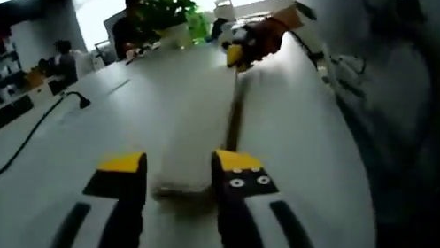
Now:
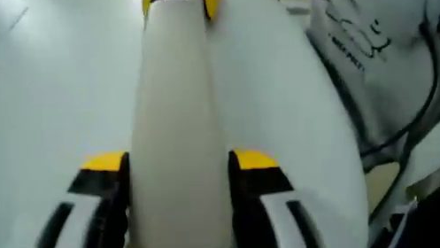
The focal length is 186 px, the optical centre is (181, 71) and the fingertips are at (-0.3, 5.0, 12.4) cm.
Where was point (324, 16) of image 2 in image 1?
[330, 63]
